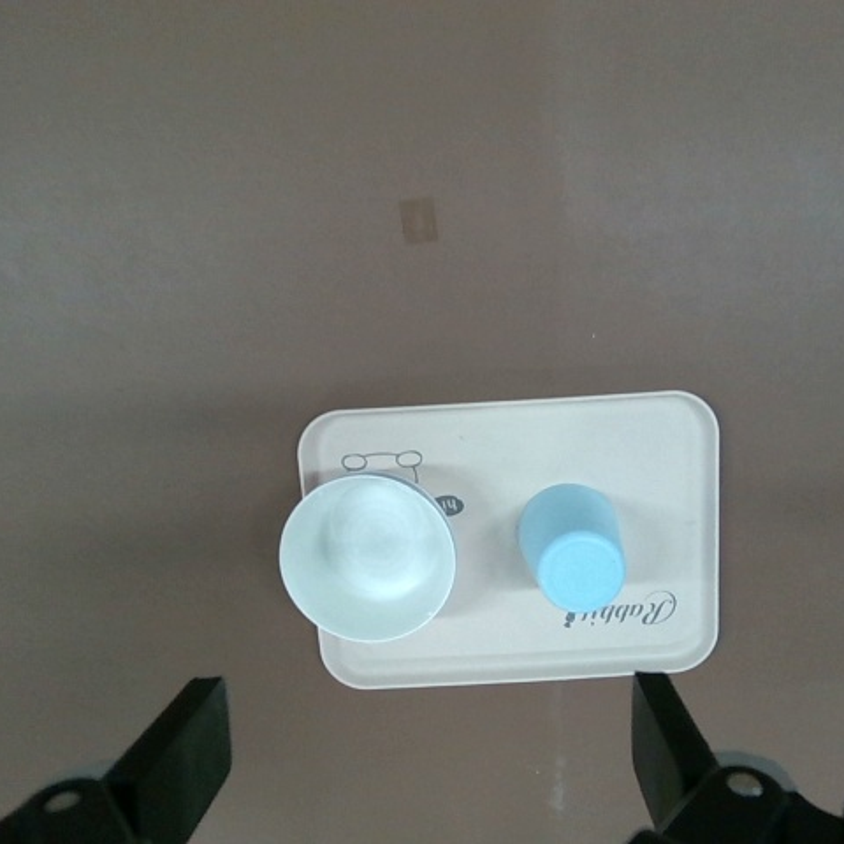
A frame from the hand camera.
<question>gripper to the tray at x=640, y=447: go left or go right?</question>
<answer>right</answer>
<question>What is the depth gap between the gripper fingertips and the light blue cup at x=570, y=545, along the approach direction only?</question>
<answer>26.3 cm</answer>
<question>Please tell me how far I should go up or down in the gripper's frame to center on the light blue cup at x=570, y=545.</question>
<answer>3.4 cm down</answer>
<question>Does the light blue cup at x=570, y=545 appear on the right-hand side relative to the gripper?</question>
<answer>yes</answer>
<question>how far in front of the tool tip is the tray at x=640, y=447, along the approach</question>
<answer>34.0 cm</answer>
